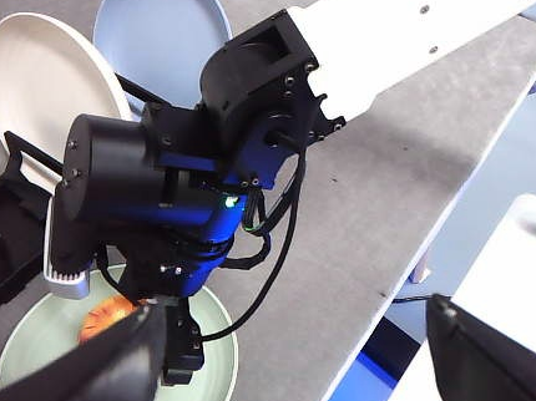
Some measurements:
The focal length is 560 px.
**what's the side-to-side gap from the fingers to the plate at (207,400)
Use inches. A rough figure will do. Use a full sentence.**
With respect to the gripper tips, the lateral displacement of the plate at (207,400) is 3in to the left.

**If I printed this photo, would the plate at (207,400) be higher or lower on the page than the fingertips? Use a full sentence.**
In the photo, the plate at (207,400) appears lower than the fingertips.

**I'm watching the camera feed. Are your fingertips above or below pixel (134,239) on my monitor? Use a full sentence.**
In the photo, the fingertips are below pixel (134,239).

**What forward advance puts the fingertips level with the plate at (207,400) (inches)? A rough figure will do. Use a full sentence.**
The remaining forward travel before the fingers are even with the plate at (207,400) is 11in.

